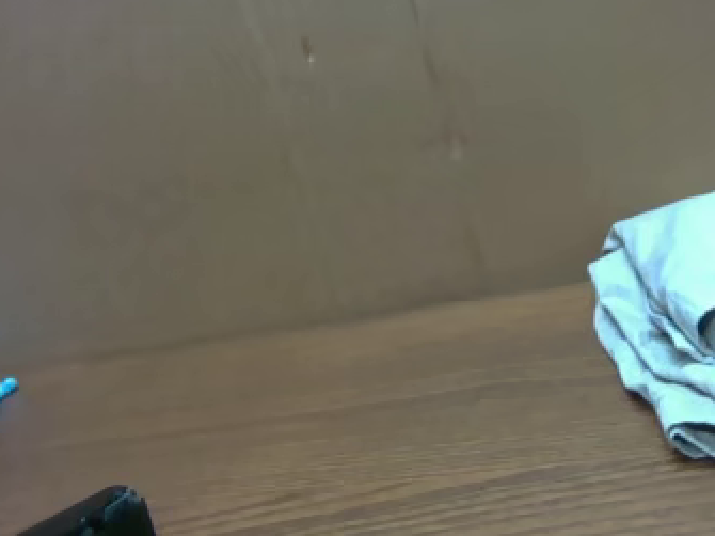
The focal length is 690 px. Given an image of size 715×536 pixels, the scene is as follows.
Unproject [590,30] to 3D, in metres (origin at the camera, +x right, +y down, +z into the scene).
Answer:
(0.192, -0.196, 0.549)

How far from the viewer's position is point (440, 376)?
0.537 m

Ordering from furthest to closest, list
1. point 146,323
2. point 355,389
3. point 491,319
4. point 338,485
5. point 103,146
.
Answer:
1. point 146,323
2. point 103,146
3. point 491,319
4. point 355,389
5. point 338,485

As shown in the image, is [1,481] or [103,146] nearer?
[1,481]

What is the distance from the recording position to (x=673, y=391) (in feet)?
1.247

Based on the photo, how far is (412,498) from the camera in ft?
1.359

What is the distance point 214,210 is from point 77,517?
2.036 feet

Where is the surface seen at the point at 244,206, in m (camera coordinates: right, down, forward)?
(-0.103, -0.059, 0.685)

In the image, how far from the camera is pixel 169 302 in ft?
2.459

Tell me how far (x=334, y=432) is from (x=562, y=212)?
0.282 m

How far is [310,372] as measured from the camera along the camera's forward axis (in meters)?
0.615

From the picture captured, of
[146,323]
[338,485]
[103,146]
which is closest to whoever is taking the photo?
[338,485]

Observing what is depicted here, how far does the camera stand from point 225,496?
481mm

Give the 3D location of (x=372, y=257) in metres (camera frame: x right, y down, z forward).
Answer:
(0.017, -0.010, 0.674)

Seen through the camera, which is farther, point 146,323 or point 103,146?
point 146,323

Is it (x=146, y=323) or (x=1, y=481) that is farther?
(x=146, y=323)

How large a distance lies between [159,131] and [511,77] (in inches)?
12.83

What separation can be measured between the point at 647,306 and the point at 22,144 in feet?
1.940

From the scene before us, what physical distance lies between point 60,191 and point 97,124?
0.083 meters

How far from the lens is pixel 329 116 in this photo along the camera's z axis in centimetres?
63.1

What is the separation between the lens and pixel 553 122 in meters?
0.584

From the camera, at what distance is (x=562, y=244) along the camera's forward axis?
2.045 feet

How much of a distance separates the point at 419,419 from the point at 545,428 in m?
0.095
